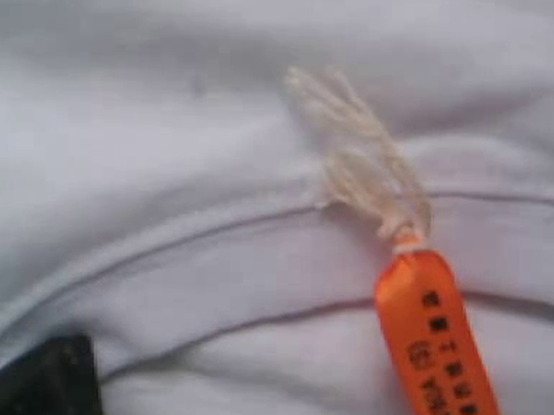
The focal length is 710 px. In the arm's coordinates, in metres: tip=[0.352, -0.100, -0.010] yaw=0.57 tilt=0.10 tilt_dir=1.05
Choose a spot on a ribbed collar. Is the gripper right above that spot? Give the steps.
Ribbed collar: pixel (195, 269)
Spot straight below the gripper: (372, 365)
Offset right in the picture ≈ -0.029 m
Offset up in the picture ≈ 0.019 m
Picture right, in the arm's axes = (cos(yaw), sin(yaw)) = (cos(0.57), sin(0.57)) = (0.842, 0.540)
Picture up, in the arm's axes = (-sin(yaw), cos(yaw)) = (-0.540, 0.842)
Move = offset right × picture right + offset up × picture up = -0.029 × (0.842, 0.540) + 0.019 × (-0.540, 0.842) = (-0.035, 0.000) m
Target = tip + move = (0.352, -0.100) + (-0.035, 0.000) = (0.317, -0.100) m
Length of the move = √((-0.035)² + 0.000²) = 0.035 m
Lined up (within 0.02 m)? 0.035 ≥ 0.02, so no
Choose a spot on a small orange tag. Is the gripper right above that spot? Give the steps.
Small orange tag: pixel (443, 362)
Spot straight below the gripper: (372, 365)
Offset right in the picture ≈ 0.011 m
Offset up in the picture ≈ 0.007 m
Picture right, in the arm's axes = (cos(yaw), sin(yaw)) = (cos(0.57), sin(0.57)) = (0.842, 0.540)
Picture up, in the arm's axes = (-sin(yaw), cos(yaw)) = (-0.540, 0.842)
Move = offset right × picture right + offset up × picture up = 0.011 × (0.842, 0.540) + 0.007 × (-0.540, 0.842) = (0.005, 0.012) m
Target = tip + move = (0.352, -0.100) + (0.005, 0.012) = (0.357, -0.088) m
Length of the move = √(0.005² + 0.012²) = 0.013 m
Lined up (within 0.02 m)? 0.013 < 0.02, so yes
